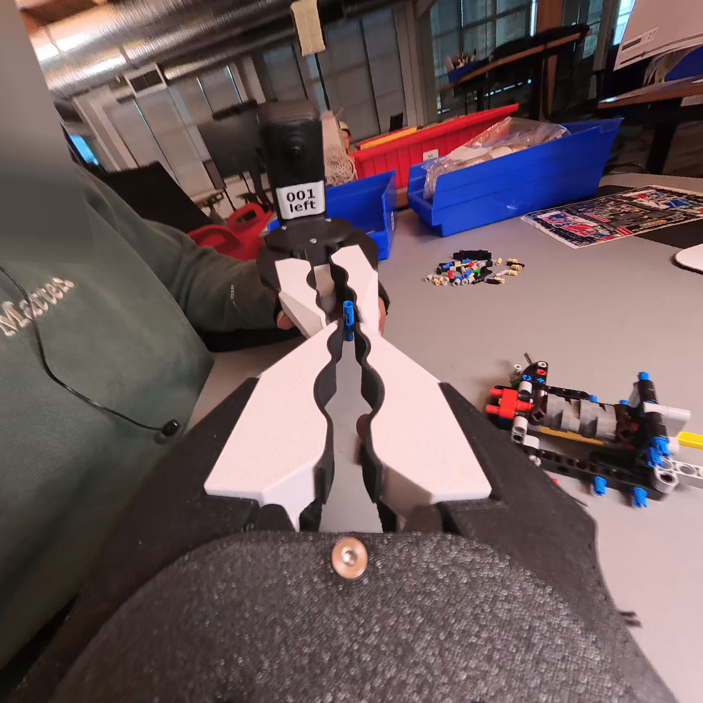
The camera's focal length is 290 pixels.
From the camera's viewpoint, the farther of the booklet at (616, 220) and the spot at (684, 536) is the booklet at (616, 220).
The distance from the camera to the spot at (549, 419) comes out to 178 mm.
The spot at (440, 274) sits 422 mm from the camera.
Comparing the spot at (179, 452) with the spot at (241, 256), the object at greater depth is the spot at (241, 256).
